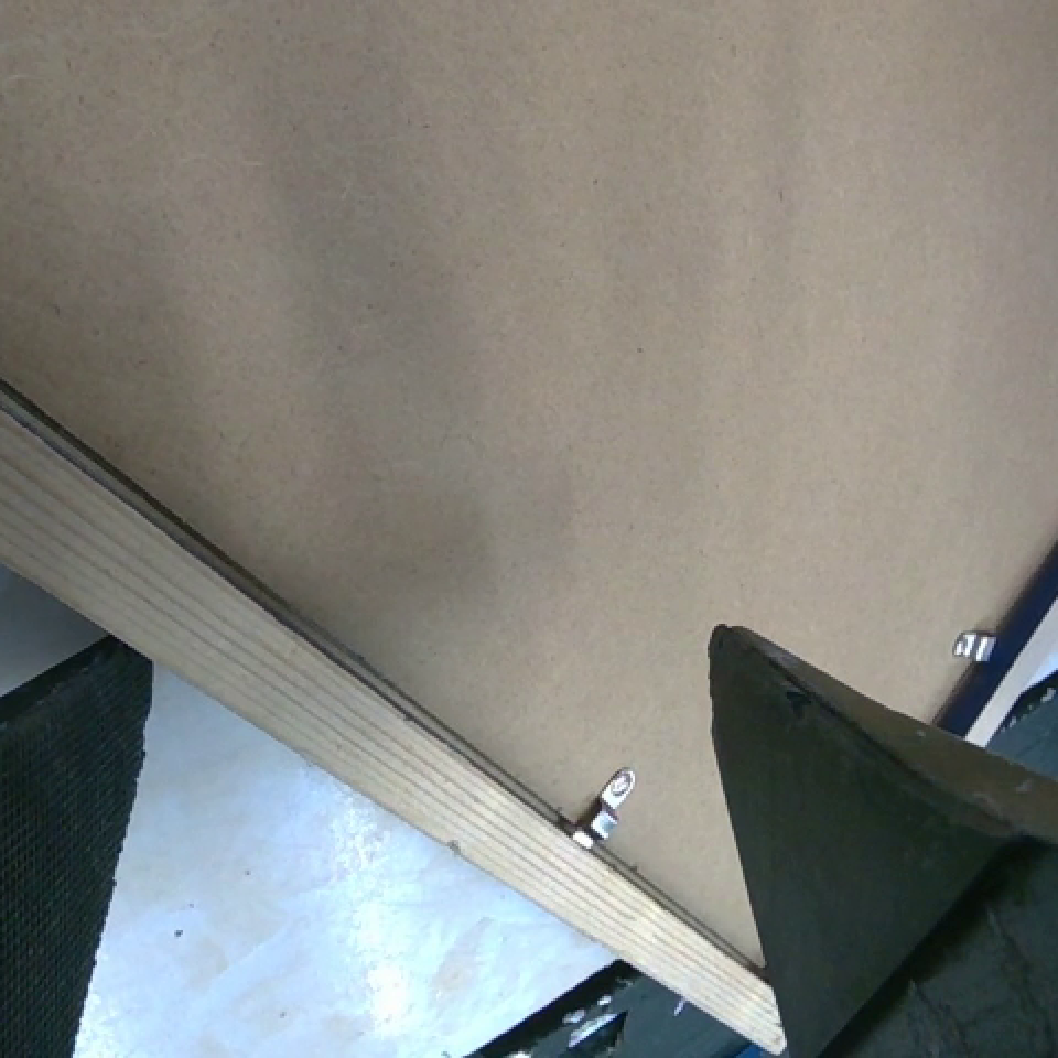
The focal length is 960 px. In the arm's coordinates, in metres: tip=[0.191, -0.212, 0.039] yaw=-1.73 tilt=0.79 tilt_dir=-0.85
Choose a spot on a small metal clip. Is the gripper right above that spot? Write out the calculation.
Small metal clip: pixel (591, 832)
Going straight down, the gripper lands at: (363, 609)
Offset right in the image ~ 0.052 m
Offset up in the image ~ -0.061 m
Image right, in the arm's axes = (cos(yaw), sin(yaw)) = (cos(-1.73), sin(-1.73)) = (-0.159, -0.987)
Image up, in the arm's axes = (-sin(yaw), cos(yaw)) = (0.987, -0.159)
Move = offset right * image right + offset up * image up = 0.052 * (-0.159, -0.987) + (-0.061) * (0.987, -0.159) = (-0.068, -0.042) m
New position = tip + move = (0.191, -0.212) + (-0.068, -0.042) = (0.123, -0.254) m
Distance to move = sqrt((-0.068)**2 + (-0.042)**2) = 0.080 m
Lined up (within 0.02 m)? 0.080 >= 0.02, so no
